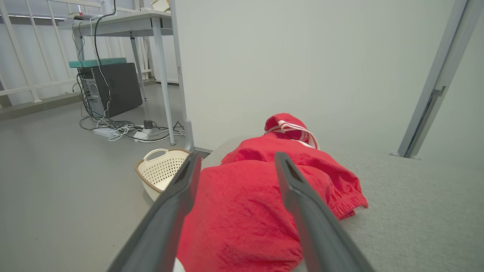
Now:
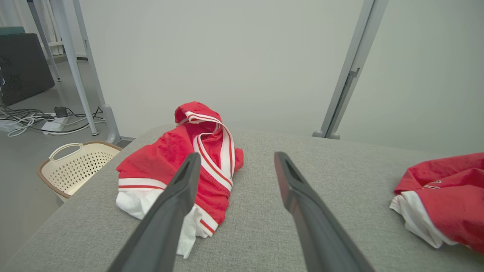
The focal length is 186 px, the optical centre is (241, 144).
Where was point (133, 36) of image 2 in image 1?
[217, 62]
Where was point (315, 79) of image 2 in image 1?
[392, 97]
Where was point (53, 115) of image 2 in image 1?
[142, 127]
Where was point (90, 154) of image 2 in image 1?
[172, 159]
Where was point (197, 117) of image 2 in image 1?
[290, 125]
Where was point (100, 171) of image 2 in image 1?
hidden
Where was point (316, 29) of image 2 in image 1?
[393, 48]
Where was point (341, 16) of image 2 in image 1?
[422, 34]
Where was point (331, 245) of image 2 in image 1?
on the gripper
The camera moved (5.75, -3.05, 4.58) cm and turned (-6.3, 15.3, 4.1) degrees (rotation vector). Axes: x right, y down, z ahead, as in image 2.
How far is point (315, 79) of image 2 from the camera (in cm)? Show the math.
Same point in image 1: (392, 97)
Lens distortion: small
With the camera's turn undone = (392, 97) rotated by (6.3, -15.3, -4.1) degrees = (323, 76)
Parallax in x = 323 - 315 = 8 px, too small to triangulate
Estimated depth ~ 68.1 cm
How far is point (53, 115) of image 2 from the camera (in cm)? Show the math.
Same point in image 1: (142, 127)
Lens distortion: too large to triangulate
Estimated depth ~ 118.5 cm
